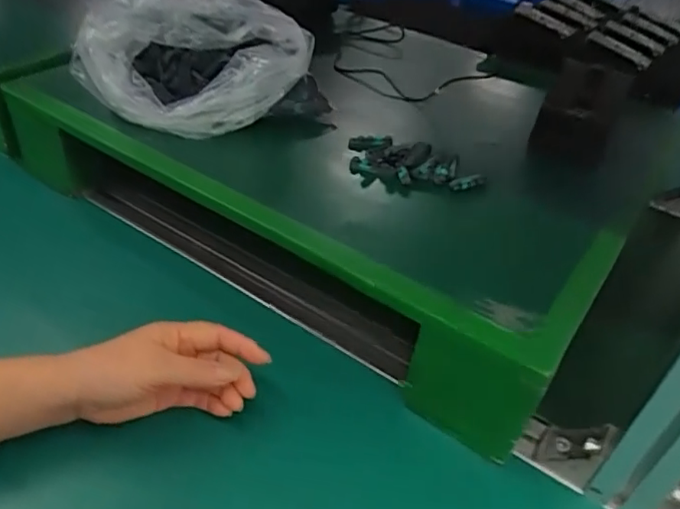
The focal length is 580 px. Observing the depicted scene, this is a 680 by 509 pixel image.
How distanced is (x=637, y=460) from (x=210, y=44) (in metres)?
0.556

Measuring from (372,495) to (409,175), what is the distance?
27.6 cm

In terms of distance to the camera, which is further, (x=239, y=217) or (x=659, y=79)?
(x=659, y=79)

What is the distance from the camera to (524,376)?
0.379 metres

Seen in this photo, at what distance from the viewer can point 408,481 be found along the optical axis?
0.472 meters

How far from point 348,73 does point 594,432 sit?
47.1 cm

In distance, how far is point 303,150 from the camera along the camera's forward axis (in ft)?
1.848

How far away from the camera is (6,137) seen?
0.673 metres

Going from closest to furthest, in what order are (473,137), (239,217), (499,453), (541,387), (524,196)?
(541,387), (499,453), (239,217), (524,196), (473,137)

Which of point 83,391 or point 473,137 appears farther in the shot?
point 473,137

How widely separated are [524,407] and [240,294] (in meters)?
0.273

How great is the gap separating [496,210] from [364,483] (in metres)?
0.265

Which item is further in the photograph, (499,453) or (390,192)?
(390,192)

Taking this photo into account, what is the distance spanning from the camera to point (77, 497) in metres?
0.517

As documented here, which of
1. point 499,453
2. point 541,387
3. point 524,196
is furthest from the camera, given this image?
point 524,196

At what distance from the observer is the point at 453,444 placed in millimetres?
448

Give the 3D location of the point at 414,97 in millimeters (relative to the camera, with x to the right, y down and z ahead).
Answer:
(83, -174, 649)

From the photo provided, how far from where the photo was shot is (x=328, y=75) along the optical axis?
71.9cm

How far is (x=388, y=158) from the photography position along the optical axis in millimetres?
532

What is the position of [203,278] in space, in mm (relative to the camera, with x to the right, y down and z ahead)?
(-131, 23, 560)

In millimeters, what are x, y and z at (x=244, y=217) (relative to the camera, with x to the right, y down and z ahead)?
(-77, -30, 468)

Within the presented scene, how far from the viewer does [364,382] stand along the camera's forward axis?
483 mm

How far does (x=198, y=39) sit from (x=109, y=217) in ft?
0.719
